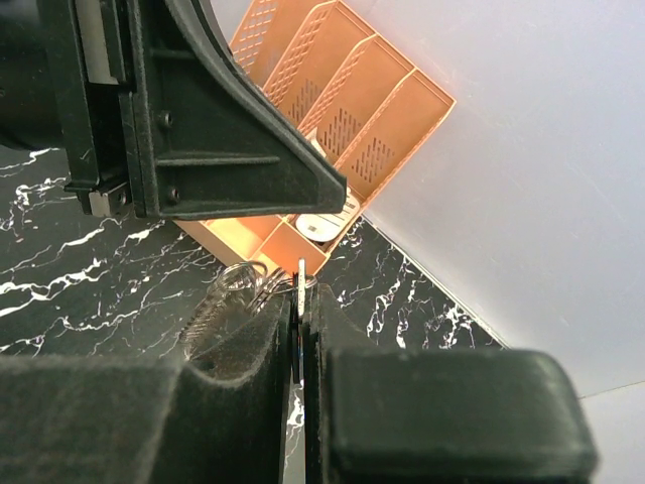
In this picture, how far from the camera is the surface at (496, 144)? No need to be exact. 63 centimeters.
In three-dimensional space, how far apart are the surface at (24, 47) and the surface at (496, 316)? No need to be exact. 82 centimeters.
Would the surface at (24, 47) be farther from the viewpoint than the surface at (419, 255)? Answer yes or no. No.
Report the depth difference of the surface at (392, 221) with respect to the surface at (115, 28). No need to be exact. 67 centimeters.
